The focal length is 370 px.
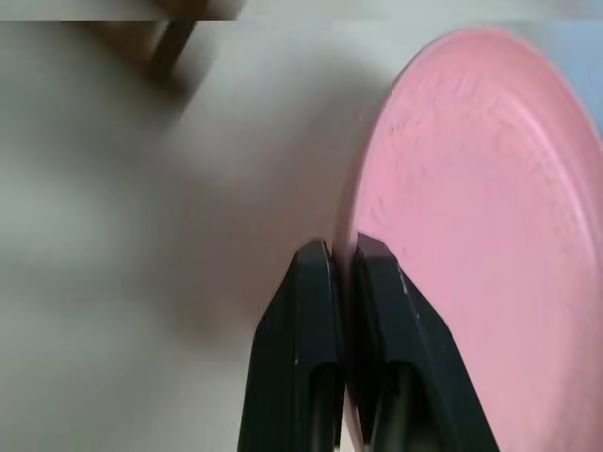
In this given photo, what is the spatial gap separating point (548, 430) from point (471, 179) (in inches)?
4.42

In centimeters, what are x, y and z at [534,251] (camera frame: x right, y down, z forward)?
(11.3, 1.3, 17.6)

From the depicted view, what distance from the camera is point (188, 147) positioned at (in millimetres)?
144

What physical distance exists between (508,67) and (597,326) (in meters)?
0.14

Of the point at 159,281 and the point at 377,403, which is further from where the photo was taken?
the point at 159,281

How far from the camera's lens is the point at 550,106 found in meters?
0.18

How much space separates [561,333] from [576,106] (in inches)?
4.45

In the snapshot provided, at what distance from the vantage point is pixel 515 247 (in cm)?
16.7

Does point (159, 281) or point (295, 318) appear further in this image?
point (159, 281)

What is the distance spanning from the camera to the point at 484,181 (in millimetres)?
159

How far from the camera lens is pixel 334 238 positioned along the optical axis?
8.8 centimetres

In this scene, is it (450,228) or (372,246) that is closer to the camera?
(372,246)

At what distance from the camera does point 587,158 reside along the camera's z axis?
193mm

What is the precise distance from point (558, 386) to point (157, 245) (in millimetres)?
184

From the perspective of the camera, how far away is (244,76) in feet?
0.54

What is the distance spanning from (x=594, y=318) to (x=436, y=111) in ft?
0.48

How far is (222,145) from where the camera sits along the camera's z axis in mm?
152

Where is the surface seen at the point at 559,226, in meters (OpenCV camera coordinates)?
(0.135, 0.001, 0.189)

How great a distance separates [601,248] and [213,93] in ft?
0.70

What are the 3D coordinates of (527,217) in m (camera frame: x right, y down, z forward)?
(0.110, -0.004, 0.175)

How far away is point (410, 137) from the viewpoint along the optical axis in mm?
133
